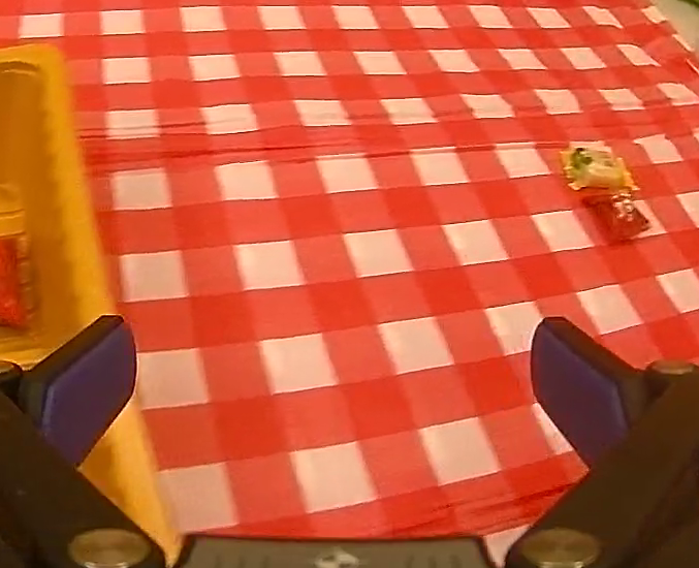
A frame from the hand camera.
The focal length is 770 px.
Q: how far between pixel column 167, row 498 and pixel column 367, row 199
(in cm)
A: ~19.7 centimetres.
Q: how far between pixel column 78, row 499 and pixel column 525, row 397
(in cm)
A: ~29.8 centimetres.
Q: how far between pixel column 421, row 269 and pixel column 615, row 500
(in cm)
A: ~31.9 centimetres.
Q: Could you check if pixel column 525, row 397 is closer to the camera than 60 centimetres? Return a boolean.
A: True
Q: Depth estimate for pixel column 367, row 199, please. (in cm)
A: ~41.3 centimetres.
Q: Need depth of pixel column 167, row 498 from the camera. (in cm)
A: ~28.9 centimetres.
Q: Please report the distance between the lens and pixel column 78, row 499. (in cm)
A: ~7.2 centimetres.
